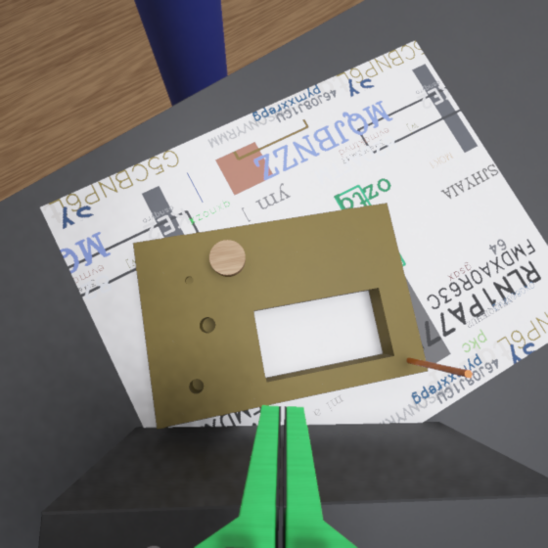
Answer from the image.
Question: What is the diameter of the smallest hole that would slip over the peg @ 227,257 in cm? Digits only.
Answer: 2.6

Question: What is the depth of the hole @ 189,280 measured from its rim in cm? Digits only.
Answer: 0.4

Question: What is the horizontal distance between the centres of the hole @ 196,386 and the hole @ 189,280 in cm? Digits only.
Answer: 7.6

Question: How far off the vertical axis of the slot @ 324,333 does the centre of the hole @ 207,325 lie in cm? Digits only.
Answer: 8.7

